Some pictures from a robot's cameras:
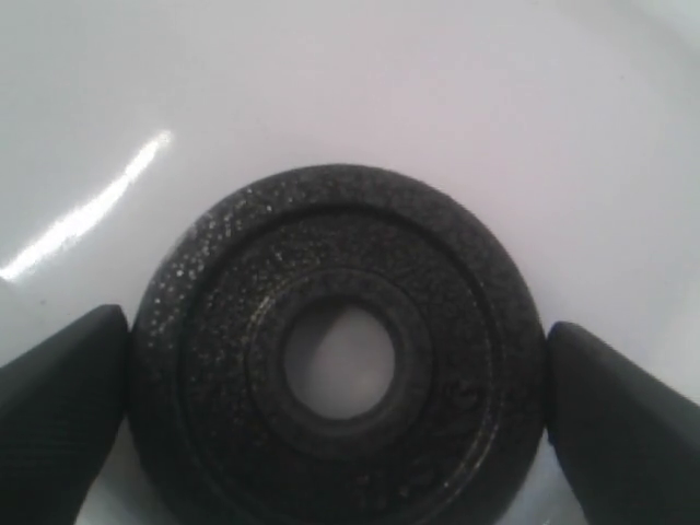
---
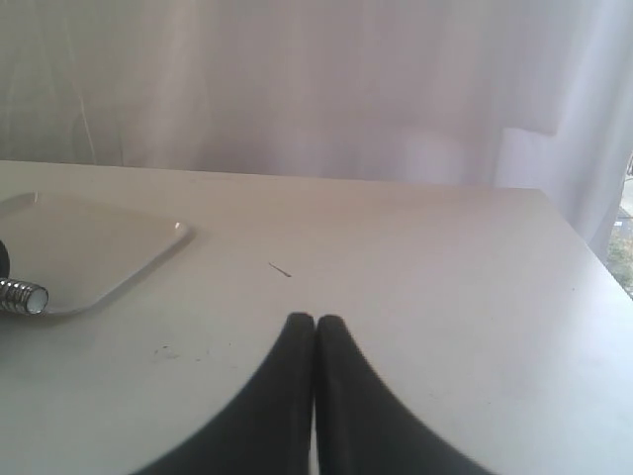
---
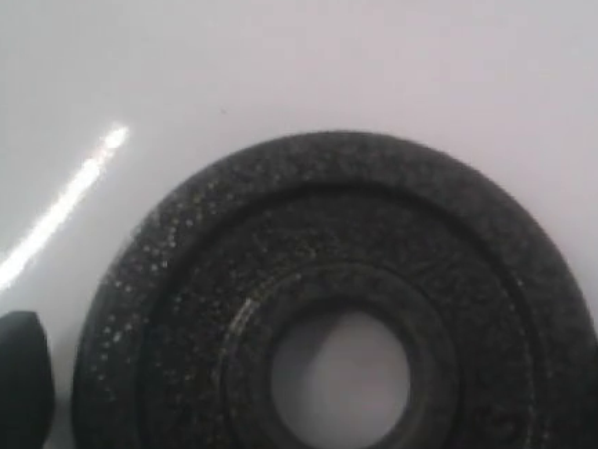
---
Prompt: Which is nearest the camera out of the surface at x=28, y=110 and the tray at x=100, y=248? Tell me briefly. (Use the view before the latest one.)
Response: the tray at x=100, y=248

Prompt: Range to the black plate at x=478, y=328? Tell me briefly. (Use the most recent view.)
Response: 11 cm from the camera.

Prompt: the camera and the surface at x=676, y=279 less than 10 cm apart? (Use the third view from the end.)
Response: No

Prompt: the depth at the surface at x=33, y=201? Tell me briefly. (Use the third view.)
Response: Roughly 13 cm.

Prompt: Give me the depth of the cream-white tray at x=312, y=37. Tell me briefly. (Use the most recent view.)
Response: It's roughly 14 cm from the lens.

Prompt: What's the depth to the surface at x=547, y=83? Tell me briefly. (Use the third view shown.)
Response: It's 14 cm away.

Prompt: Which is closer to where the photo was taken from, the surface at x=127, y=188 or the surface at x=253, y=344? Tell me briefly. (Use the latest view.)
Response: The surface at x=253, y=344 is closer.

